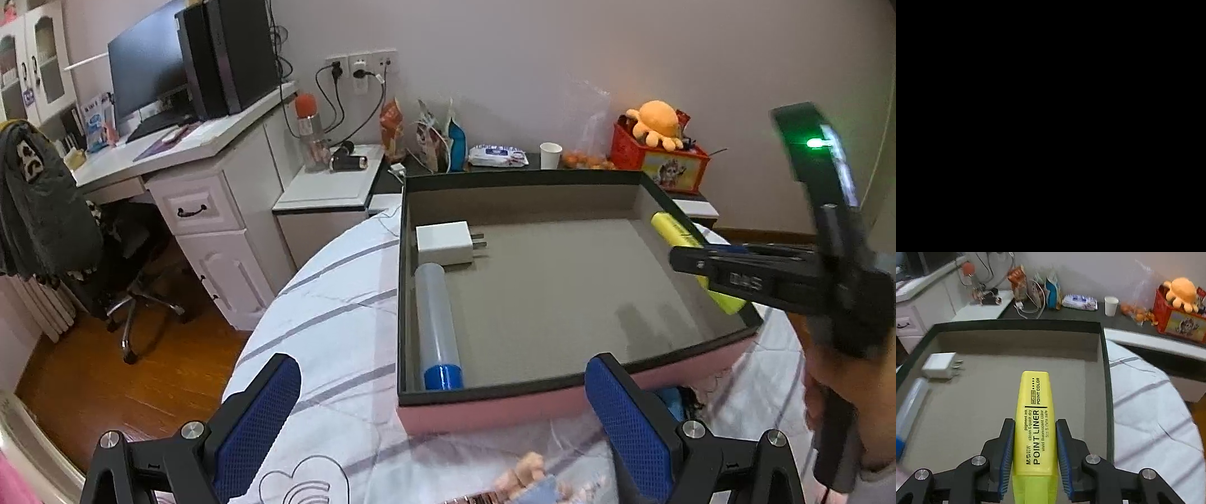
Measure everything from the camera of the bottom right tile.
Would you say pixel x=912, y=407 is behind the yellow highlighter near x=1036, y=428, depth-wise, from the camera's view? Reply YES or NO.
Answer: YES.
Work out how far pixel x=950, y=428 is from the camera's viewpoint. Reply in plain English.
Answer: The distance from the camera to pixel x=950, y=428 is 20.7 centimetres.
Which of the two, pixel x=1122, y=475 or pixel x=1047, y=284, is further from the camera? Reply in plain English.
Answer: For pixel x=1122, y=475 versus pixel x=1047, y=284, the deeper object is pixel x=1047, y=284.
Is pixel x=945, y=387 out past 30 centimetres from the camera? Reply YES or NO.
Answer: NO.
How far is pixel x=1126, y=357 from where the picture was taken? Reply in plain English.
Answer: Relative to the camera, pixel x=1126, y=357 sits at a depth of 28.0 centimetres.
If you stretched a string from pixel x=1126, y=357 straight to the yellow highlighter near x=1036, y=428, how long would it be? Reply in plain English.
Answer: The segment joining pixel x=1126, y=357 and the yellow highlighter near x=1036, y=428 has a length of 21.8 centimetres.
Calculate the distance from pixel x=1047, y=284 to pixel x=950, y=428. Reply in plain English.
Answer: Between pixel x=1047, y=284 and pixel x=950, y=428, the distance is 85.6 centimetres.
